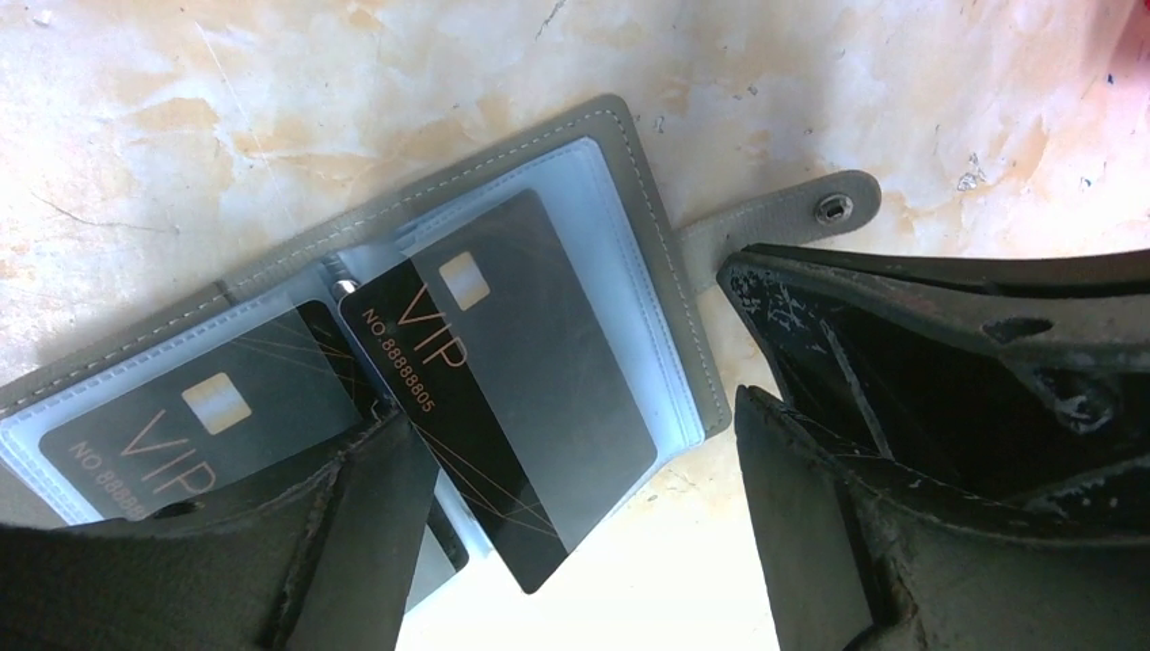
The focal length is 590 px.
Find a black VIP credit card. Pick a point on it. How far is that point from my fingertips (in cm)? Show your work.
Where the fingertips would meet: pixel (585, 402), depth ≈ 14.9 cm
Black VIP credit card: pixel (273, 392), depth ≈ 12.8 cm
Ahead = object depth - fingertip depth = 12.8 - 14.9 = -2.1 cm
Right of the fingertips ≈ -6.9 cm
Down from the fingertips ≈ -0.5 cm
Distance = √(ahead² + right² + down²) = √((-2.1)² + (-6.9)² + (-0.5)²) = 7.2 cm
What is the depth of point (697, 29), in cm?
14.6
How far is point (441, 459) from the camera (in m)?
0.133
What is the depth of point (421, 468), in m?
0.131
